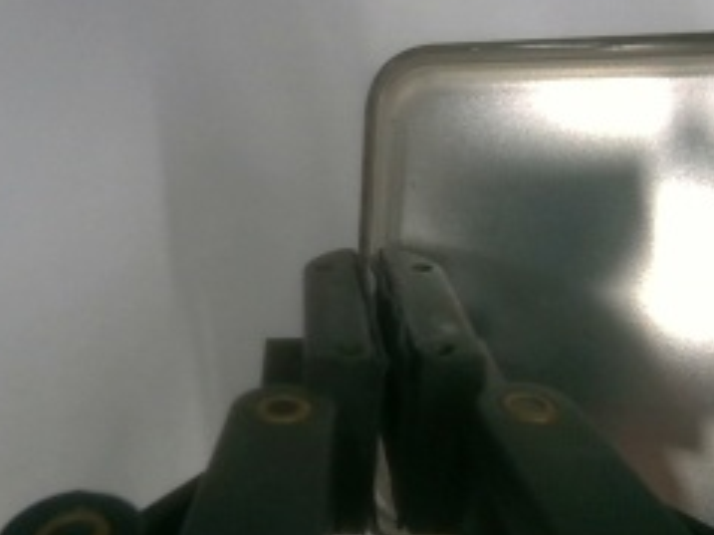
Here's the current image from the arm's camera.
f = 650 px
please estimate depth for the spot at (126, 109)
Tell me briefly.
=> 164 millimetres from the camera.
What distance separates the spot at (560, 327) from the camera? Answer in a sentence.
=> I'd say 110 millimetres.
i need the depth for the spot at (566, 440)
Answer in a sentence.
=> It's about 65 millimetres away.
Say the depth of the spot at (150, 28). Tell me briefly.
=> About 174 millimetres from the camera.
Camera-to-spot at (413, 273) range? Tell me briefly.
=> Maybe 92 millimetres.
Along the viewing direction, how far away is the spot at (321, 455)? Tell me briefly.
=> 60 millimetres or so.
